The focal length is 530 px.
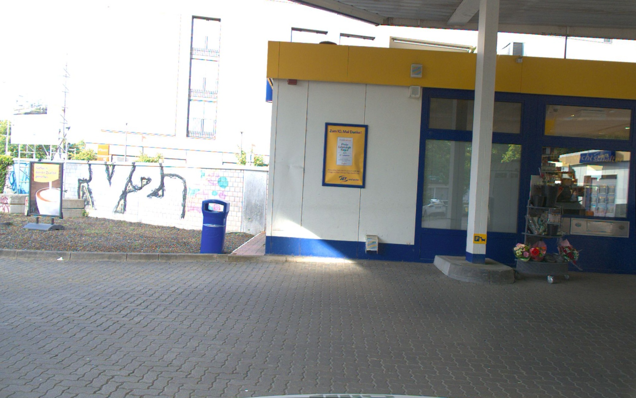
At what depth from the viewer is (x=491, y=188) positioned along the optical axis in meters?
9.32

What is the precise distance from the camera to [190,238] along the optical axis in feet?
39.9

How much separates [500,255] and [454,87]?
9.42 ft

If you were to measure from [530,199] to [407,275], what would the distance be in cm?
237

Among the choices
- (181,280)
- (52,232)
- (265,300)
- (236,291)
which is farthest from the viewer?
(52,232)

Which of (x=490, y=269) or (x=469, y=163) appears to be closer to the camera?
(x=490, y=269)

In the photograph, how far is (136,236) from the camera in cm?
1182

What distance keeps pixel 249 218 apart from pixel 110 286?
6.90 metres

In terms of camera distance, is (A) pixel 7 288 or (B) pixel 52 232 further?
(B) pixel 52 232

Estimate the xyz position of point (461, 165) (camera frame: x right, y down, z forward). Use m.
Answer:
(2.41, -0.51, 9.33)

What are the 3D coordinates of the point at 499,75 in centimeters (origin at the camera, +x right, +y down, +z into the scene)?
(302, -197, 916)

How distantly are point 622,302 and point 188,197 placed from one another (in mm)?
11457

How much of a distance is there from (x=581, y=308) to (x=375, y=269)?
10.1ft

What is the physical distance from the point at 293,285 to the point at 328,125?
304cm

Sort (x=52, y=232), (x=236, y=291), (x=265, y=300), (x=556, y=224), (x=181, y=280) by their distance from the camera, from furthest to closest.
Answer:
(x=52, y=232), (x=556, y=224), (x=181, y=280), (x=236, y=291), (x=265, y=300)

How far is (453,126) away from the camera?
9.38 meters

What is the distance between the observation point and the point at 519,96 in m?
9.26

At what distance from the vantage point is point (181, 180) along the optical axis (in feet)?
51.3

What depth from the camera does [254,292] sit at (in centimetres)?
691

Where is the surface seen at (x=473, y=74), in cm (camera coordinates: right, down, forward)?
(257, -198, 914)

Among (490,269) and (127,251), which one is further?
(127,251)

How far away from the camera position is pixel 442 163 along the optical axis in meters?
9.35

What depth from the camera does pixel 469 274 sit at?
25.9 feet
